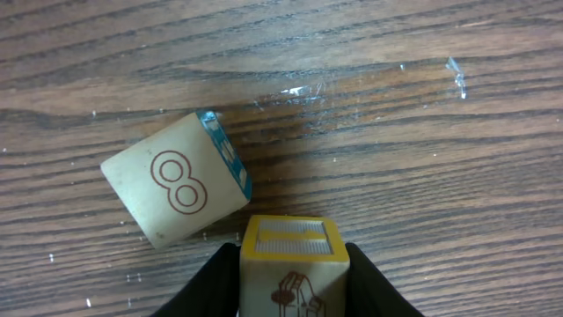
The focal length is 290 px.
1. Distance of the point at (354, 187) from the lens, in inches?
4.5
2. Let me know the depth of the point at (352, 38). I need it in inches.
4.2
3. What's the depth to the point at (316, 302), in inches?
3.0
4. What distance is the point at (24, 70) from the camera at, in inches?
3.9
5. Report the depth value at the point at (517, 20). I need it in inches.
4.3
